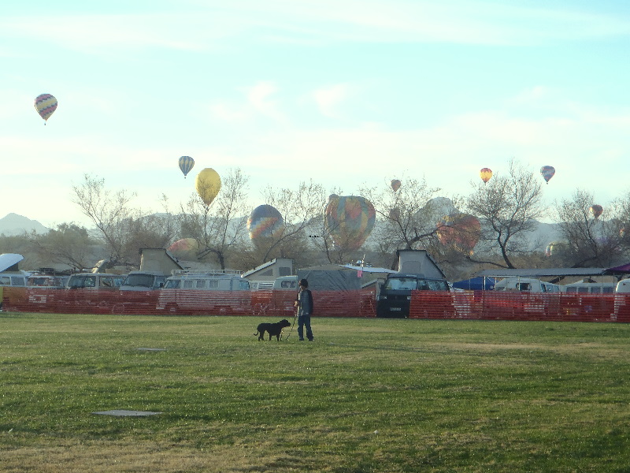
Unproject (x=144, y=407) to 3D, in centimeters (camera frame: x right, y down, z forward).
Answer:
(-207, 208, 1054)

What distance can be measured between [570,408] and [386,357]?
663cm

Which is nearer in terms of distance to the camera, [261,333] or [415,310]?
[261,333]

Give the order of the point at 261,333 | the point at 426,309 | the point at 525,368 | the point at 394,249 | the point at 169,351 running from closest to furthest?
the point at 525,368, the point at 169,351, the point at 261,333, the point at 426,309, the point at 394,249

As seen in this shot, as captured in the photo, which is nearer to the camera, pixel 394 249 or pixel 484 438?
pixel 484 438

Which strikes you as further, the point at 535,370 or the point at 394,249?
the point at 394,249

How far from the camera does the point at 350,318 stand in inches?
1423

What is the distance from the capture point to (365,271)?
159 ft

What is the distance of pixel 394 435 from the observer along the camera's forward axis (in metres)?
8.88

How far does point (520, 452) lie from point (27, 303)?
38378 mm

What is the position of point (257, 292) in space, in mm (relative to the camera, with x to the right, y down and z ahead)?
(-2614, 2578, 39781)

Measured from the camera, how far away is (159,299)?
134 feet

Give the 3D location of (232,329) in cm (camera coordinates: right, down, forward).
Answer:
(-263, 296, 2778)

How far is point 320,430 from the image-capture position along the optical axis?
9.20 meters

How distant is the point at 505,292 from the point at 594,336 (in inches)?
557

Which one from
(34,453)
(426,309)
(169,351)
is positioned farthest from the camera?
(426,309)

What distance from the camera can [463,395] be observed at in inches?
459

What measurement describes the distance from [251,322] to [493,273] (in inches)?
1663

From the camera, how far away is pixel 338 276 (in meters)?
43.1

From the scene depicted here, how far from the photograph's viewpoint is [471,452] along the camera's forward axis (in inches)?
321

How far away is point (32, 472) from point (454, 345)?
14459 millimetres

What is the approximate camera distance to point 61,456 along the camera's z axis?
7895 millimetres

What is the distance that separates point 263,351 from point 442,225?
2253 inches
